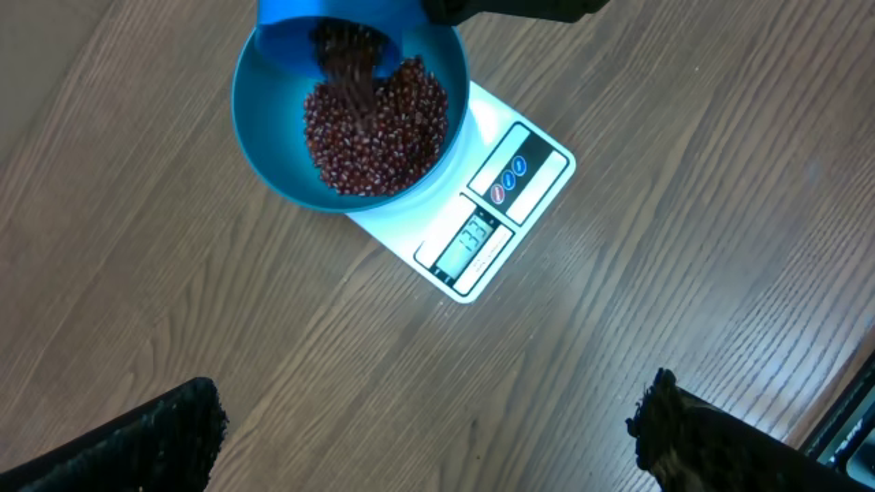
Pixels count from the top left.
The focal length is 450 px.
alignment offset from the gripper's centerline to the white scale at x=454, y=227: 12 mm to the right / 74 mm down
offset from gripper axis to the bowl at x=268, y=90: 130 mm to the left / 31 mm up
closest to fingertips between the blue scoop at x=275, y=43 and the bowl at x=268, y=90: the blue scoop
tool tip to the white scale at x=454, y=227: 273 mm
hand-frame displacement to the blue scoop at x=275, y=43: 97 mm to the left / 66 mm up / 216 mm forward
